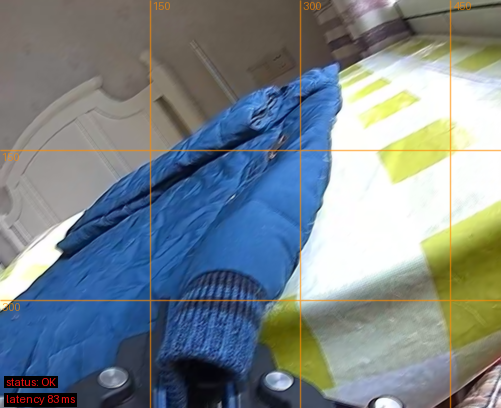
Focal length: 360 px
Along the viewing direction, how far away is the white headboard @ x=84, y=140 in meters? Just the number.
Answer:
1.582
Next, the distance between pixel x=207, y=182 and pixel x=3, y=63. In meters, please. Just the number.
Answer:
1.870
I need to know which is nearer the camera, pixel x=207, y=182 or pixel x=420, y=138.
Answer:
pixel x=420, y=138
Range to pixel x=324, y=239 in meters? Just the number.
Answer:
0.180
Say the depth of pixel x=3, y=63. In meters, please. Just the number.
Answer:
1.493
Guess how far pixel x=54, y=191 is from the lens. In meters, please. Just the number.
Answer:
1.752
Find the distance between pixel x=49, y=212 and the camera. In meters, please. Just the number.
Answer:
1.833
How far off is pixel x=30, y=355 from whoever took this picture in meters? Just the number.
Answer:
0.216
